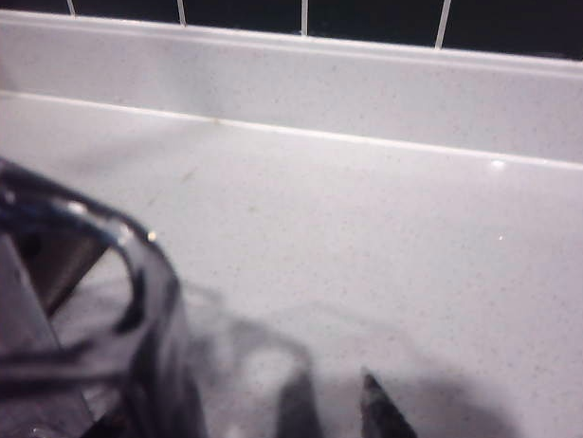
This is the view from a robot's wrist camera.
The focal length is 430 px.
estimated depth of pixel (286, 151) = 26.4 centimetres.
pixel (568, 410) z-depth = 13.8 centimetres.
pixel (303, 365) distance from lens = 15.1 centimetres.
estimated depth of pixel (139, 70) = 28.3 centimetres.
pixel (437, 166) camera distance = 25.2 centimetres.
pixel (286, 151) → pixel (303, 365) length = 14.7 centimetres.
